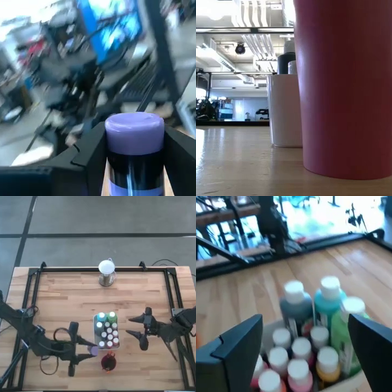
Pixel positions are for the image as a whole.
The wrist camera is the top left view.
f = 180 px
The small purple paint bottle at (134, 150) lies at roughly 0.09 m from the camera.
